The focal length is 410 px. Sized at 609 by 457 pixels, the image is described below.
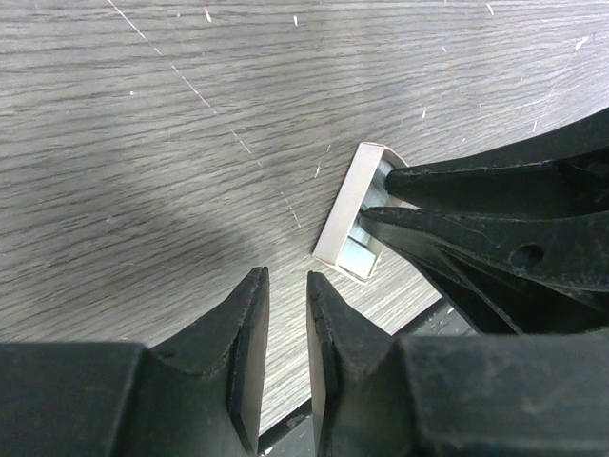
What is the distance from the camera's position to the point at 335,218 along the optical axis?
0.176 metres

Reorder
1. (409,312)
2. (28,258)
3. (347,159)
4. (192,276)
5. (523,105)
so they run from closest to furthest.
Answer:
(28,258) < (192,276) < (347,159) < (409,312) < (523,105)

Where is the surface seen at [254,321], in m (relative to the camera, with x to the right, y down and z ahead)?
(-0.012, 0.023, 0.100)

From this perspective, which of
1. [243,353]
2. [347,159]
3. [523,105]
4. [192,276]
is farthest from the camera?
[523,105]

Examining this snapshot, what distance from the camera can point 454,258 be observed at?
6.00 inches

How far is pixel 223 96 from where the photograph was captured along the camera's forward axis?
13.0cm

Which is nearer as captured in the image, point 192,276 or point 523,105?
point 192,276

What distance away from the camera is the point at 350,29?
0.525ft

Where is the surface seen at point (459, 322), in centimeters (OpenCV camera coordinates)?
(11.8, 7.2, 31.7)

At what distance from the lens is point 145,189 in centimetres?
12.1

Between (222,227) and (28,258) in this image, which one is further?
(222,227)

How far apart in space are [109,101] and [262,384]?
9.1 centimetres

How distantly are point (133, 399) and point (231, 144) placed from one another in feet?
0.367

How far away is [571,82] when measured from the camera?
34.7 cm

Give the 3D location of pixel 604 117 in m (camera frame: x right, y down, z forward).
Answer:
(0.088, -0.033, 0.122)

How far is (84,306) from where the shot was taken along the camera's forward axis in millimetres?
117

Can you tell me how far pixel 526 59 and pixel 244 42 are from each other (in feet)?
0.750

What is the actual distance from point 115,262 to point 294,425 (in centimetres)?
13.5

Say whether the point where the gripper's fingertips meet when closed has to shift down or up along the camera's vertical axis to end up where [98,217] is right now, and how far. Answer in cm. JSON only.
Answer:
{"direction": "up", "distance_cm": 2.2}

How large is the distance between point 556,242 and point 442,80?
13.1 cm

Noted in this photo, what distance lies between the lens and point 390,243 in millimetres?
175

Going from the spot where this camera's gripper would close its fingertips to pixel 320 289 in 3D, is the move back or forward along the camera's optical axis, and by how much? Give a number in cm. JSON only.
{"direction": "back", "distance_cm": 2.8}

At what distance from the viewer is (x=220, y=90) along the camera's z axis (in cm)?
12.9

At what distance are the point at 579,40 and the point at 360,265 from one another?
0.300 metres

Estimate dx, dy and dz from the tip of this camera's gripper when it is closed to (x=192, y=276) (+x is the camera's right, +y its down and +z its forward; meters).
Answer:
(-0.032, -0.002, -0.009)

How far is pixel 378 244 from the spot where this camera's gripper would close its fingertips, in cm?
5.9

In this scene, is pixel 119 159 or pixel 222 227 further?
pixel 222 227
